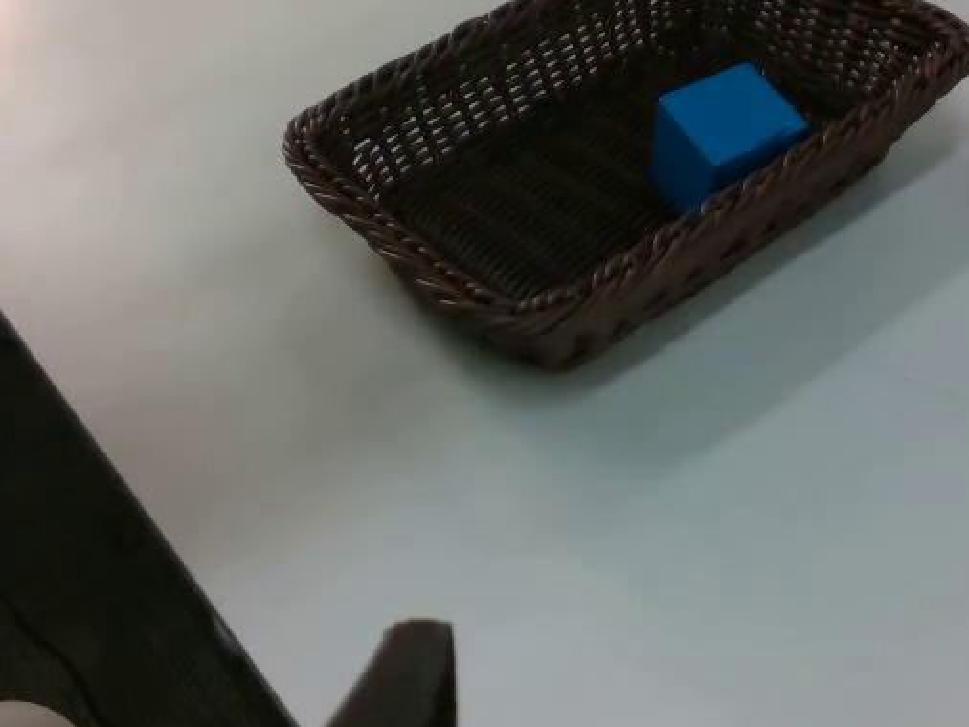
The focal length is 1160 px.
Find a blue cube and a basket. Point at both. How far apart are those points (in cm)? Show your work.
Blue cube: at (724, 125), depth ≈ 51.9 cm
Basket: at (487, 159), depth ≈ 59.9 cm
Difference across the image ≈ 10.6 cm
Depth difference = 59.9 - 51.9 = 8.0 cm
Total distance = sqrt(difference across the image^2 + depth difference^2) = sqrt(10.6^2 + 8.0^2) = 13.3 cm
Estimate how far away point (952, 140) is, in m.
0.60
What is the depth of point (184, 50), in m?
0.70
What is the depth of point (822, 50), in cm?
60.5
